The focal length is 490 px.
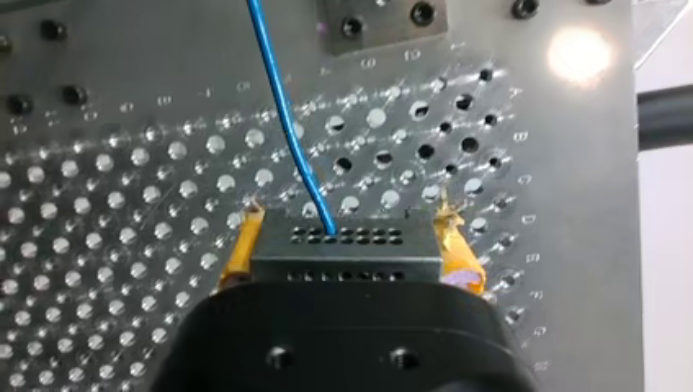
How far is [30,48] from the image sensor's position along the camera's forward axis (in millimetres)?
239

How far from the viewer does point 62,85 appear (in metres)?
0.24

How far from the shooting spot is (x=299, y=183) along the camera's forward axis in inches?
9.59

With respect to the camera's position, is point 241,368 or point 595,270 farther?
point 595,270

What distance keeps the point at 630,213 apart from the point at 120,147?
0.25 metres

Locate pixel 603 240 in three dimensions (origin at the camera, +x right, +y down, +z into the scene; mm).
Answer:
(123, 19, 234)

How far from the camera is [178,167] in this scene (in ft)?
0.81

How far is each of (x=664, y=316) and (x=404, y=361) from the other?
0.894ft

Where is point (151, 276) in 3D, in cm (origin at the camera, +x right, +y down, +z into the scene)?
(-10.5, 4.1, 26.7)

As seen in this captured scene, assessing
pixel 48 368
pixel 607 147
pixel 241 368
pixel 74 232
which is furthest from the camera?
pixel 48 368

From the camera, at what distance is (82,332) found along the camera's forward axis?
0.28 metres

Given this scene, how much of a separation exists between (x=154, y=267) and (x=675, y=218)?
28.4 centimetres

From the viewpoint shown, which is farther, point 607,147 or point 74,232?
point 74,232

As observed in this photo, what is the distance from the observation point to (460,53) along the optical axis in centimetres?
21.8

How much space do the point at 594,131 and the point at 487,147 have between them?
0.05m

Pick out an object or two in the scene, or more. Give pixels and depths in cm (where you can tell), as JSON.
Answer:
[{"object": "black connector block", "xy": [348, 245], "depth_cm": 11.5}, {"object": "blue cable", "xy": [286, 123]}]

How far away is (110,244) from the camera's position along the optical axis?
0.27 m

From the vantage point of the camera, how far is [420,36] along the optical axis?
21.4cm
